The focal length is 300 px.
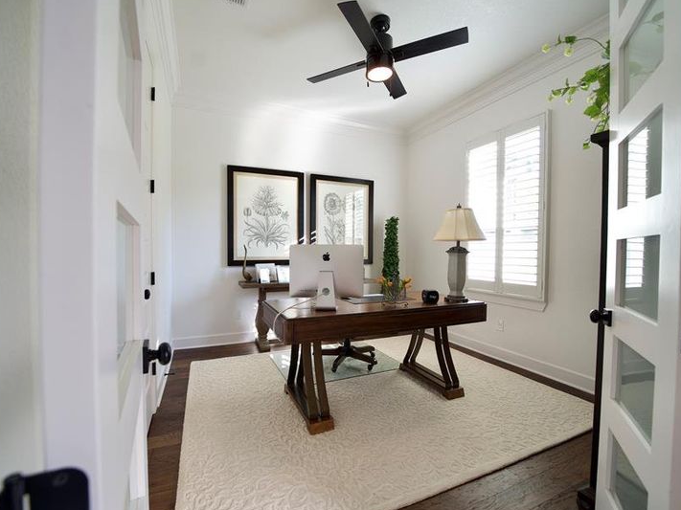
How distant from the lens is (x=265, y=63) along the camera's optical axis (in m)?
2.74

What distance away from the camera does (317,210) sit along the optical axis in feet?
12.8

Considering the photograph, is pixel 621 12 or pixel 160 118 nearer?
pixel 621 12

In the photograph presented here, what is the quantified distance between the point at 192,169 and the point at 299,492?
316 centimetres

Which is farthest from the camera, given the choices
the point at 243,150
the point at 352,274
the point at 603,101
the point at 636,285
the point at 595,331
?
the point at 243,150

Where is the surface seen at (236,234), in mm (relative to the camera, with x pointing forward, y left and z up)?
(3485, 1261, 243)

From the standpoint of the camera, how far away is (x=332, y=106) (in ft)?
12.0

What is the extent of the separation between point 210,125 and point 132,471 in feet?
11.4

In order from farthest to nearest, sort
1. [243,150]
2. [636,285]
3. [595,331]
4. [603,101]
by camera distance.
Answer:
[243,150] > [595,331] > [603,101] > [636,285]

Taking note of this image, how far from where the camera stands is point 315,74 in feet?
9.75

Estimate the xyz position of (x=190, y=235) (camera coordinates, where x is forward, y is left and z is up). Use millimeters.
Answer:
(3285, 1718, 220)

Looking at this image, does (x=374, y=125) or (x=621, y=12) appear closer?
(x=621, y=12)

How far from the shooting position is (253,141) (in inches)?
140

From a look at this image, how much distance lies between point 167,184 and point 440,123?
3.32 meters

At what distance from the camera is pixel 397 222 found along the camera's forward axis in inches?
164

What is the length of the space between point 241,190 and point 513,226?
297cm

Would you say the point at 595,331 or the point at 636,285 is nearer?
the point at 636,285

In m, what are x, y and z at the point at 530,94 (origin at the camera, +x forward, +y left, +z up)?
(2.94, -1.79, 1.54)

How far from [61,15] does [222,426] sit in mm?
2129

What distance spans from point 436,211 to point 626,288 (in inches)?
116

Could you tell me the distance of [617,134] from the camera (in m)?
1.20

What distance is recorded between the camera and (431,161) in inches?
161

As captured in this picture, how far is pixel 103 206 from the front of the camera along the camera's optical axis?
33 cm
